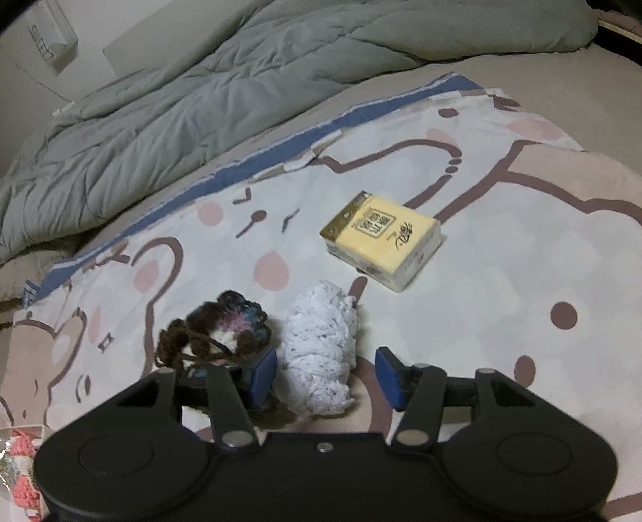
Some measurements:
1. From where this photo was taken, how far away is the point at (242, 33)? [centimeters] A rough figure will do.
Roughly 55 cm from the viewpoint.
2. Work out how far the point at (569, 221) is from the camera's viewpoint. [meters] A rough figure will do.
Close to 0.16 m.
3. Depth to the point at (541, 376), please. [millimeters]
Estimated at 125 mm.
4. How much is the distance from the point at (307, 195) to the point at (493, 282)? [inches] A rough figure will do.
Somewhere around 7 in.
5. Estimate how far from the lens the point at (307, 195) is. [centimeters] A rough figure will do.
Somewhere near 28 cm.
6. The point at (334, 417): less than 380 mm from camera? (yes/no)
Yes
